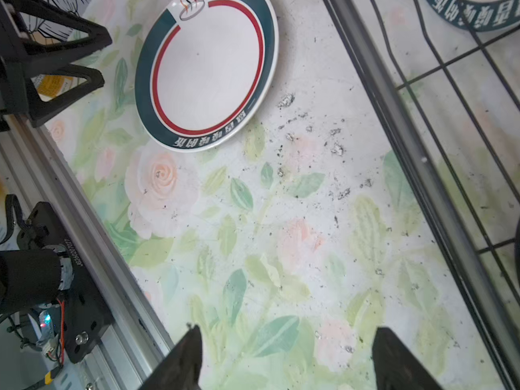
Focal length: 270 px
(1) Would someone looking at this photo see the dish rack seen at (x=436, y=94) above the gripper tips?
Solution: yes
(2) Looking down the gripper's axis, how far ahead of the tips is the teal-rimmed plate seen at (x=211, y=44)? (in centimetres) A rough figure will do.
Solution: 27 cm
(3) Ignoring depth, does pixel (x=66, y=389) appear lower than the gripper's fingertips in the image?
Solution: yes
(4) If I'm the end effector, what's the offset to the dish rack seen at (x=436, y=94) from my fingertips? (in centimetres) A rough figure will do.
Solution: right 12 cm / up 5 cm / forward 16 cm
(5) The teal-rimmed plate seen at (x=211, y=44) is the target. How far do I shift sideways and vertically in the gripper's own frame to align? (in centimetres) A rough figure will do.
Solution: left 8 cm / up 9 cm
